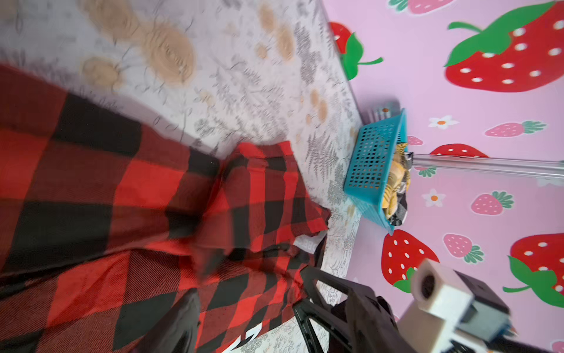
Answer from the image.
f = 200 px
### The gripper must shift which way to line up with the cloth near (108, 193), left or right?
left

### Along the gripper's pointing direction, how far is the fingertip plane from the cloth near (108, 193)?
roughly 6.3 cm

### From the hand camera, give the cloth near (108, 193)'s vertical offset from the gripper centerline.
up 2.0 cm

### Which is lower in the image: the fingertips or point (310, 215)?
the fingertips

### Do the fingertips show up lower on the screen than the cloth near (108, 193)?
yes

